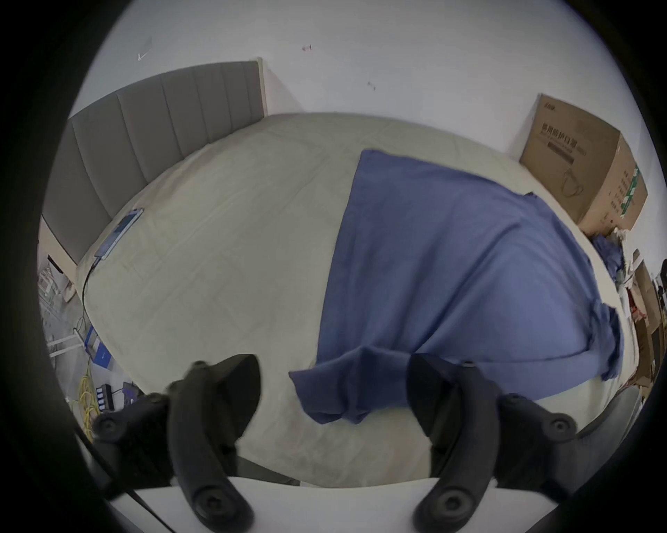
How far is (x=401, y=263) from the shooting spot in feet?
0.634

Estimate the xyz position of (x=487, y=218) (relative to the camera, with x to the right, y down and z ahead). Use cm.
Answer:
(25.3, -8.1, 25.4)

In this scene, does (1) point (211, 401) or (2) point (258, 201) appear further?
(2) point (258, 201)

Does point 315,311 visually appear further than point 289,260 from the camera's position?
No

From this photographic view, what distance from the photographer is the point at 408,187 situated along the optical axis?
0.979 ft

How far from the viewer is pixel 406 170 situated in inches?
13.02

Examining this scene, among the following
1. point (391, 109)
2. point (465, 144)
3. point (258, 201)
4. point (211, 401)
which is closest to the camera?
point (211, 401)

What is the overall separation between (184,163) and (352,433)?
713 mm

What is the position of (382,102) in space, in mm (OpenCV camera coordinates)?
(245, -835, 750)

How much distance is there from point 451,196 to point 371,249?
21.5 cm

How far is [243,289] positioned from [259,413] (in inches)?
4.39

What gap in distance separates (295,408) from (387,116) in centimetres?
116.0

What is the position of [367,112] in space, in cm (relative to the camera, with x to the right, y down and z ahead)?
(17.2, -80.8, 81.1)

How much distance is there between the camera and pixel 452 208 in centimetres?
26.8

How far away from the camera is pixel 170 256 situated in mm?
202

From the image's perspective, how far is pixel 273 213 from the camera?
250 mm

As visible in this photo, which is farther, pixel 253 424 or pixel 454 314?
pixel 454 314

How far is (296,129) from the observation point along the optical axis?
0.551m

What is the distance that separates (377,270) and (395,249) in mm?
38

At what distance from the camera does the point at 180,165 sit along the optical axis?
42.9 cm

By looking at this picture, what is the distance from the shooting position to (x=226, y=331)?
0.483 feet

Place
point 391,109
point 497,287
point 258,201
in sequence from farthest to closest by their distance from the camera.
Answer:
point 391,109
point 258,201
point 497,287

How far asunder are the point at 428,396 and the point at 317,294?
0.123 metres
